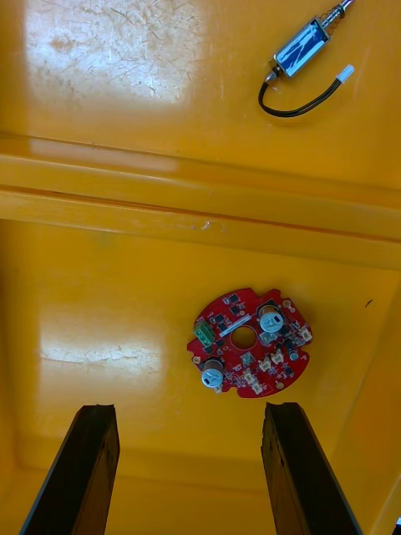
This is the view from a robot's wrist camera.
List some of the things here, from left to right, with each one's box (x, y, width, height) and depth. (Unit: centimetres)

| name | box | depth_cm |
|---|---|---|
| yellow plastic bin | [0, 0, 401, 535] | 15.9 |
| red circuit board | [187, 288, 125, 110] | 25.2 |
| silver solenoid with wire | [258, 0, 97, 118] | 18.2 |

